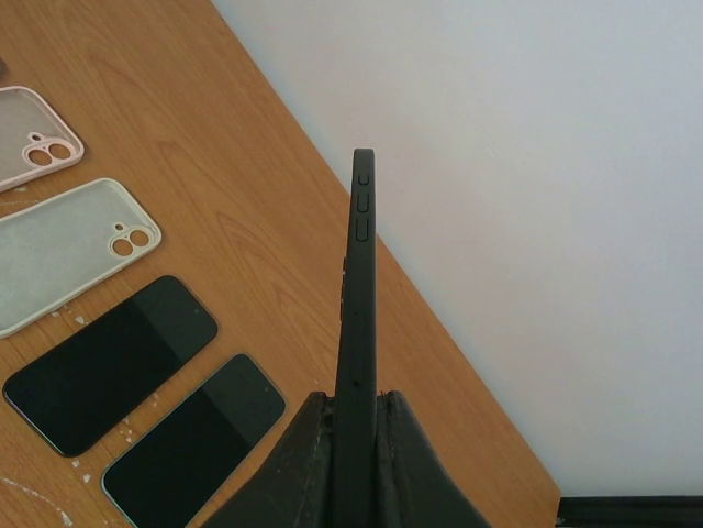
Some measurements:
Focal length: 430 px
- Which is the closer of the two, the surface at column 632, row 373 or the surface at column 169, row 353?
= surface at column 169, row 353
- For this photo, is the surface at column 252, row 363 or the surface at column 603, row 308 closer to the camera?
= surface at column 252, row 363
- I want to know how far the surface at column 209, row 349 is from the camera. I need it in centimetres. Roughly is fine. Just the number.
= 38
- From the camera, how far is the surface at column 666, row 230 in centimetres? Roughly is fine. Just the number.
= 42
- How far into the scene is the surface at column 278, row 403, counting from the camera in centimetres? Roughly is fine. Just the number.
= 40
- What's the spatial distance between the surface at column 632, row 373 and the surface at column 209, row 349 in centimetres? Roughly is fine. Just the number.
= 48
- Please estimate how far the surface at column 252, row 363 lies from the surface at column 603, row 308. I need it in centimetres. Roughly is fine. Just the number.
= 39
